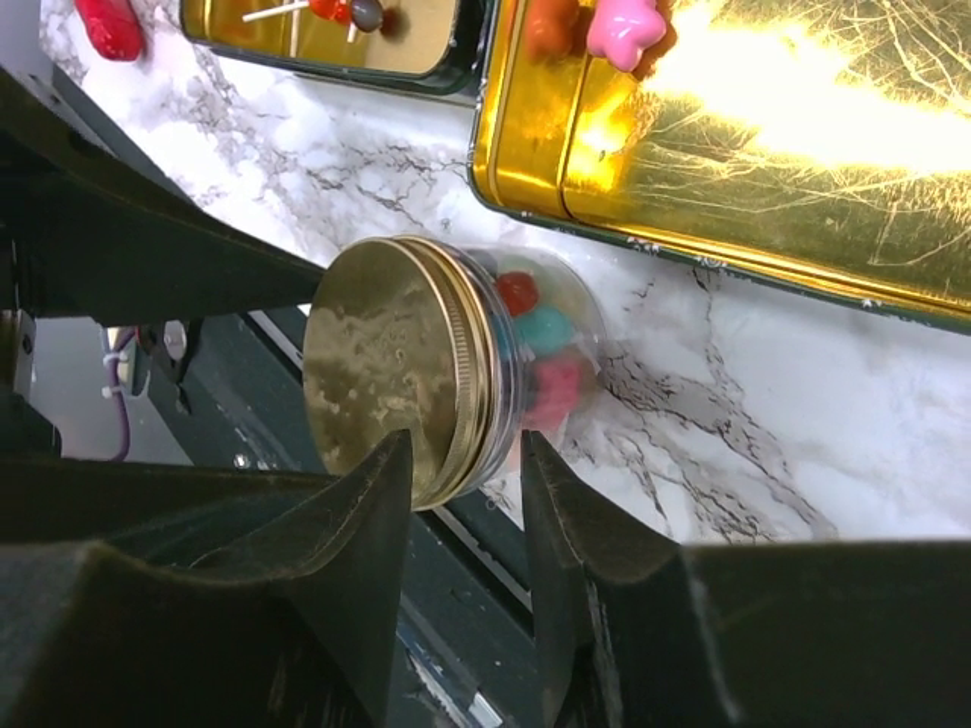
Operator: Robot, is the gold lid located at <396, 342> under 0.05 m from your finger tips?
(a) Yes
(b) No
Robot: a
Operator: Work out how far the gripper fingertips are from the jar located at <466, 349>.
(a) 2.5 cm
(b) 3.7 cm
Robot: a
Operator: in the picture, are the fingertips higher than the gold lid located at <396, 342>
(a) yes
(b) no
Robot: b
